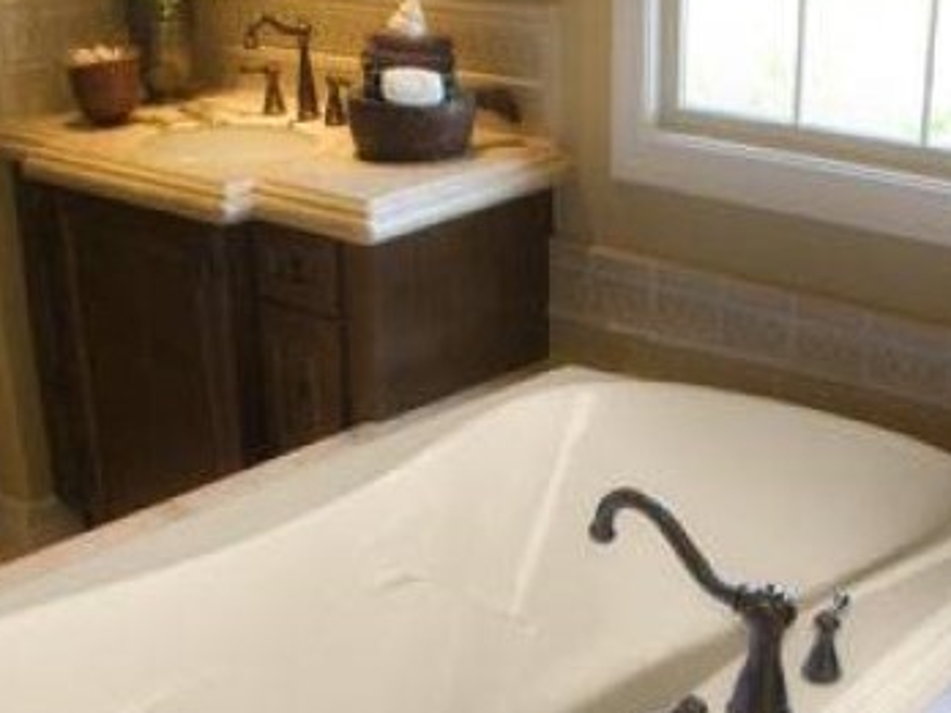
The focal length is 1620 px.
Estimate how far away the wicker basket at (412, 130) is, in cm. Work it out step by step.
Opposite edges: (348, 127), (474, 125)
Real size: about 21.5 cm
Size in the image = sqrt((474 - 348)^2 + (127 - 125)^2) = 126 px
Distance from the camera = focal length * real size / size in the image = 1620 * 21.5 / 126 = 276.4 cm
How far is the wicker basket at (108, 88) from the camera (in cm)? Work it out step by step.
Opposite edges: (115, 51), (115, 126)
Real size: about 14.2 cm
Size in the image = 126 - 51 = 75 px
Distance from the camera = focal length * real size / size in the image = 1620 * 14.2 / 75 = 306.7 cm
